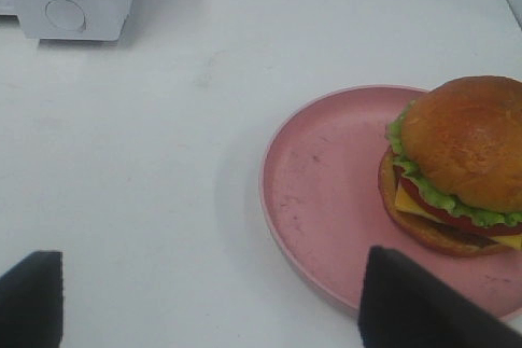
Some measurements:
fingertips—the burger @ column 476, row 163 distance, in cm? 24.8 centimeters
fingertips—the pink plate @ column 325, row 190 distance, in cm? 30.8 centimeters
